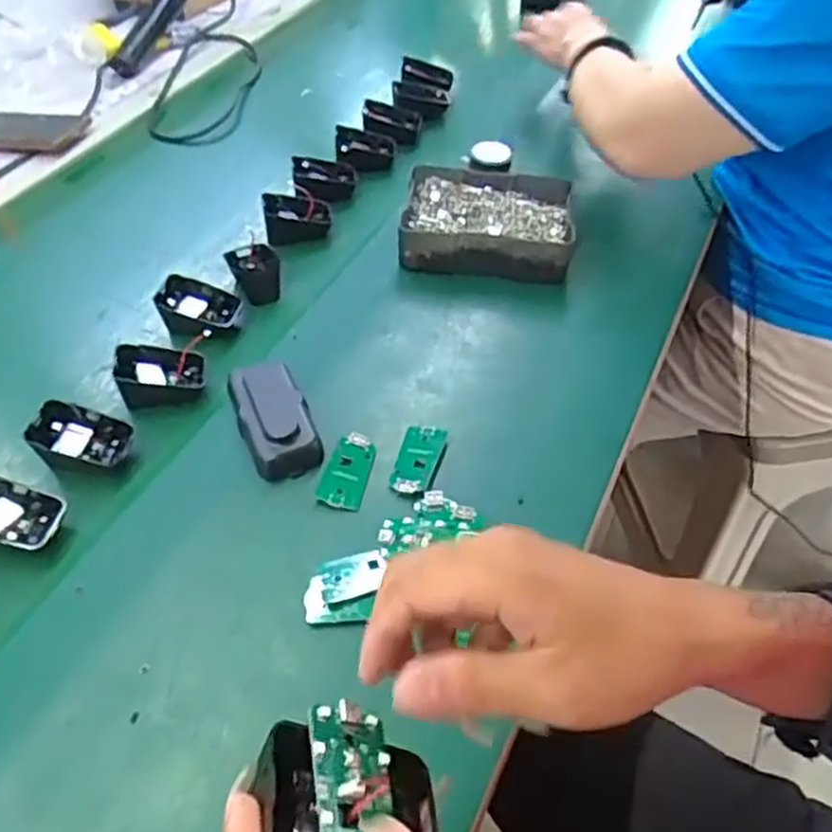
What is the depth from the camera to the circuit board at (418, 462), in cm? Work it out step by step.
Edge pixels: (430, 426), (406, 497)
True size across the line of sight ≈ 5.4 cm
Size in the image = sqrt((430 - 406)^2 + (497 - 426)^2) = 75 px
Focal length ≈ 750 px
Depth = focal length * true size / size in the image = 750 * 5.4 / 75 = 54.0 cm
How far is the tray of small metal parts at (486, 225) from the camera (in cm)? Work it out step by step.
Edge pixels: (400, 217), (575, 234)
True size across the line of sight ≈ 17.0 cm
Size in the image = sqrt((575 - 400)^2 + (234 - 217)^2) = 176 px
Depth = focal length * true size / size in the image = 750 * 17.0 / 176 = 72.4 cm
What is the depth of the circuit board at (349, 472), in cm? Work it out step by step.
Edge pixels: (359, 433), (334, 509)
True size across the line of sight ≈ 5.7 cm
Size in the image = sqrt((359 - 334)^2 + (509 - 433)^2) = 80 px
Depth = focal length * true size / size in the image = 750 * 5.7 / 80 = 53.4 cm
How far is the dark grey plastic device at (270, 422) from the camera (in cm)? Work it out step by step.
Edge pixels: (253, 364), (297, 477)
True size across the line of sight ≈ 9.0 cm
Size in the image = sqrt((297 - 253)^2 + (477 - 364)^2) = 121 px
Depth = focal length * true size / size in the image = 750 * 9.0 / 121 = 55.8 cm
